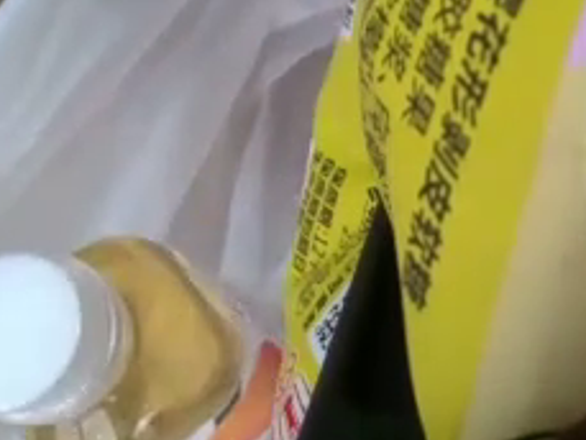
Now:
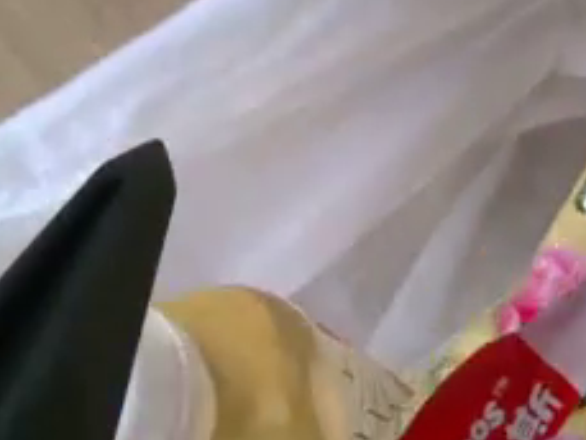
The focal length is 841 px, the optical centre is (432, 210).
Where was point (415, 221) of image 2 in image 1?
[210, 183]
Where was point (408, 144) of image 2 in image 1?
[179, 124]
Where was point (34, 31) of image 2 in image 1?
out of view
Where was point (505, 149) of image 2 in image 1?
[259, 101]
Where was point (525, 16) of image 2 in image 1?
out of view
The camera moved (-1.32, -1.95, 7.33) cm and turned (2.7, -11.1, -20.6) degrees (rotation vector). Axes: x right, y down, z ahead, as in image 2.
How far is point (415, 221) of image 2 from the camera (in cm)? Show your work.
Same point in image 1: (210, 183)
Lens distortion: small
Corrected for the turn = (210, 183) rotated by (-2.7, 11.1, 20.6) degrees = (391, 177)
Parallax in y = 177 − 221 = -44 px
Pixels from centre = 177 − 210 = -33 px
Depth = (focal length × move down − pixels from centre × move ahead) ÷ parallax = (841 × (-1.95) − (-33) × 7.33) ÷ (-44) = (-1639.95 − (-241.89)) ÷ (-44) = -1398.06 ÷ (-44) = 31.8 cm
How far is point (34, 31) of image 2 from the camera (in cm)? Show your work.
Same point in image 1: out of view, so can't triangulate
Estimated depth ≈ 43.5 cm
